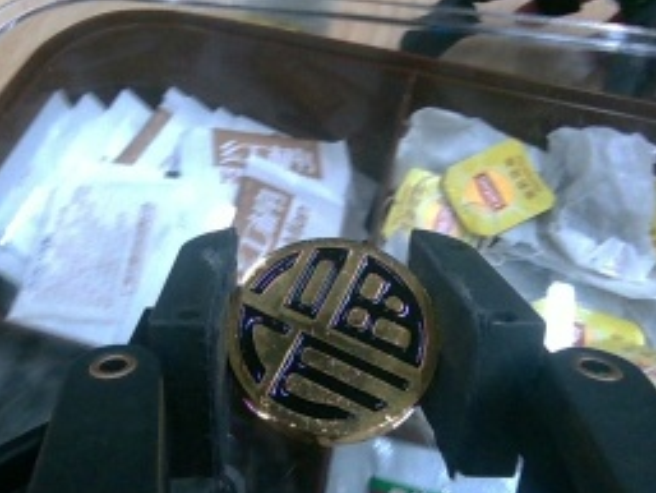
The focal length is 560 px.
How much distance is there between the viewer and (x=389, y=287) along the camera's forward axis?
98 mm

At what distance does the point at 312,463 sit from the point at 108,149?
0.451 feet

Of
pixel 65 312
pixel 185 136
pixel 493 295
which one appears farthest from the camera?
pixel 185 136

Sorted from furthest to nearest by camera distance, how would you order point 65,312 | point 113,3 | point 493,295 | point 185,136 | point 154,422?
point 113,3, point 185,136, point 65,312, point 493,295, point 154,422

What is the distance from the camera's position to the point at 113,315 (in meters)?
0.163

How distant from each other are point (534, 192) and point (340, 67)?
80mm

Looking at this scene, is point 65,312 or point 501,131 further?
point 501,131

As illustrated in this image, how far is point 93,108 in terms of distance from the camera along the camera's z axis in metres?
0.205

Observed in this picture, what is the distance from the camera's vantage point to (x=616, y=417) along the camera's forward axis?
65 mm

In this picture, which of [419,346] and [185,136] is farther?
[185,136]

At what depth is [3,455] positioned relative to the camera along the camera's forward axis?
2.48 inches

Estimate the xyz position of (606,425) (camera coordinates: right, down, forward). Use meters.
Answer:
(0.030, 0.020, 0.063)

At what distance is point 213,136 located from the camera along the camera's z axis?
0.673 ft

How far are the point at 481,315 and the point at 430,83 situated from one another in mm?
139

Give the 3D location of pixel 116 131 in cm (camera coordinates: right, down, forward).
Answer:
(-8.2, -4.5, 20.8)

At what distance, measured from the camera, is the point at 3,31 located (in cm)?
28.0

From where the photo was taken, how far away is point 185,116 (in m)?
0.220

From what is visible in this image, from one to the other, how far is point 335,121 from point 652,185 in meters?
0.111

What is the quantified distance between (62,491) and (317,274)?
2.28 inches

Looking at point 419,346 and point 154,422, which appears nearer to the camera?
point 154,422

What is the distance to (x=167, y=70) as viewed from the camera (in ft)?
0.704

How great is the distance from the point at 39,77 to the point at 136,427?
0.166m

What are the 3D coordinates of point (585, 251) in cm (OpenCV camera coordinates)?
(7.7, 0.2, 17.6)
